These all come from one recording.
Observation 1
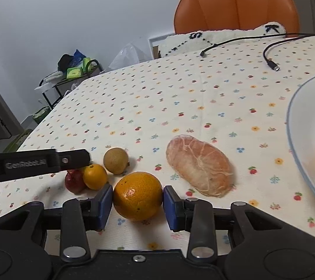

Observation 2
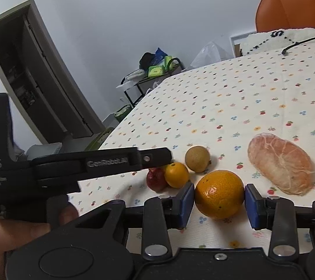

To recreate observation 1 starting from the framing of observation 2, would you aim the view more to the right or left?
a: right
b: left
a
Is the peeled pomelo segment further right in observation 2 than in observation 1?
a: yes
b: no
a
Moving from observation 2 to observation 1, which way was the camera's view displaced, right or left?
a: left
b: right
b
